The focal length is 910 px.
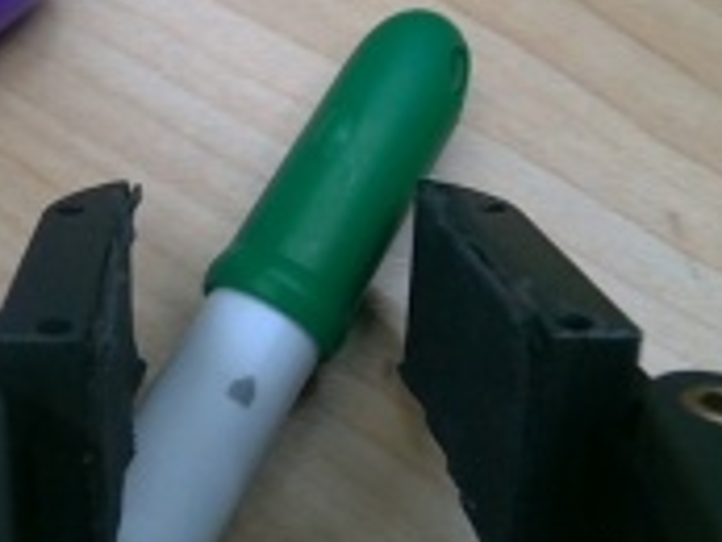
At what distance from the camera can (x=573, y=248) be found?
0.411 ft

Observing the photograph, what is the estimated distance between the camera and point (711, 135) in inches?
5.32

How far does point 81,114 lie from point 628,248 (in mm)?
75

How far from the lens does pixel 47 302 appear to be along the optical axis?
0.226 feet

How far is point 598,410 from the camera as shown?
0.236 ft

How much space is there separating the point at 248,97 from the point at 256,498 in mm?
53

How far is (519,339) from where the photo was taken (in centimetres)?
7.1

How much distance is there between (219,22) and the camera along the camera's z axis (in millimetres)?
128

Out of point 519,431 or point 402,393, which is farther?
point 402,393

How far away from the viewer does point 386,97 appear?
0.317 ft

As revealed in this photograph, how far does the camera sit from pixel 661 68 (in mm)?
138

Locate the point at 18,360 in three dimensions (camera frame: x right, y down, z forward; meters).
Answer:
(-0.025, 0.007, 0.064)

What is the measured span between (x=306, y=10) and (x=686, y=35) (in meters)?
0.056

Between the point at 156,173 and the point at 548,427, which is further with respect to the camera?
the point at 156,173

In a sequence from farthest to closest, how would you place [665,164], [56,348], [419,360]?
[665,164] > [419,360] > [56,348]

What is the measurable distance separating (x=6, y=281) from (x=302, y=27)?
2.18 inches

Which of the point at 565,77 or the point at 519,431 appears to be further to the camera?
the point at 565,77

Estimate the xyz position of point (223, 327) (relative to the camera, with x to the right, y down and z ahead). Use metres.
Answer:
(-0.015, 0.006, 0.095)

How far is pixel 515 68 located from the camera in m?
0.133

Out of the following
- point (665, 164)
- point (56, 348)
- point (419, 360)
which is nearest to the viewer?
point (56, 348)

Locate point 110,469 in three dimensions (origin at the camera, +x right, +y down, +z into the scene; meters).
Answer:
(-0.020, 0.016, 0.071)

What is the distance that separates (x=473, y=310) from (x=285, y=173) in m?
0.037
